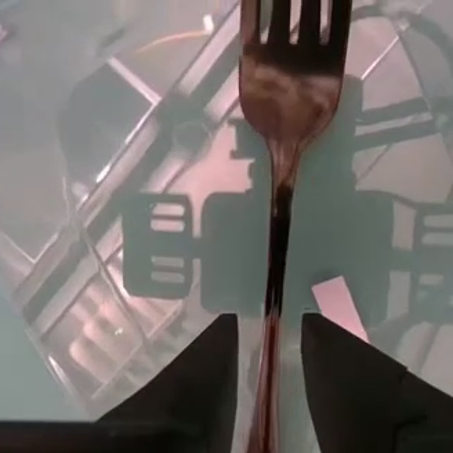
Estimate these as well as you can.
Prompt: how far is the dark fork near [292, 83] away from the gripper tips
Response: 2.4 inches.

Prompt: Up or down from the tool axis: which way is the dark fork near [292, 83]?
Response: Up.

